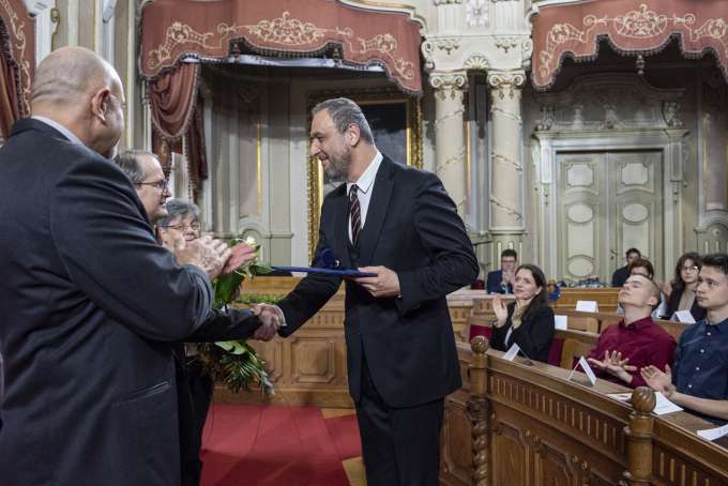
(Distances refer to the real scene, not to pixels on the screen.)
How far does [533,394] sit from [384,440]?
0.85 meters

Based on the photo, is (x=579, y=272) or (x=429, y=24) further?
(x=579, y=272)

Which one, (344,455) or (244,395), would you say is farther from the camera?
(244,395)

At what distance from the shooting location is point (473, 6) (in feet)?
27.0

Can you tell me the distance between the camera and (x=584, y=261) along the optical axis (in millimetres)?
10047

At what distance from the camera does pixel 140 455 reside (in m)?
1.32

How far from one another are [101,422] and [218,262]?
1.47 ft

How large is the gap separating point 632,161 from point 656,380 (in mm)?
8280

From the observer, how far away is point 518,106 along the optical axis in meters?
8.36

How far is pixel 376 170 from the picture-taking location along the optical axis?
6.94 feet

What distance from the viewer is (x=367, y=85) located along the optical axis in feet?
32.8

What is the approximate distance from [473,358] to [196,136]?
258 inches

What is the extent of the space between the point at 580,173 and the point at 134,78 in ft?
21.2

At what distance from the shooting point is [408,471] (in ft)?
6.38

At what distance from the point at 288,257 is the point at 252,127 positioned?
2.02m

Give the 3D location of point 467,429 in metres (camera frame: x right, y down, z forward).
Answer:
(0.49, 0.88, 3.20)

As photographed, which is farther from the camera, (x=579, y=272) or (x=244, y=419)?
(x=579, y=272)

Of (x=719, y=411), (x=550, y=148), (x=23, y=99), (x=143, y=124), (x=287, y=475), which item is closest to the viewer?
(x=719, y=411)

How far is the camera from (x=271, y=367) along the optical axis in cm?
579

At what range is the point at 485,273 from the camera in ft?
28.7

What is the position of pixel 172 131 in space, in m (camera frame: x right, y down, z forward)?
(-2.07, -1.21, 7.34)

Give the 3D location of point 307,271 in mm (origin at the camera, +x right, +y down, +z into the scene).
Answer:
(-156, 79, 1874)

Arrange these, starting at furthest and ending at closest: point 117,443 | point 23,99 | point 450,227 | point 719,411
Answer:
point 23,99
point 719,411
point 450,227
point 117,443
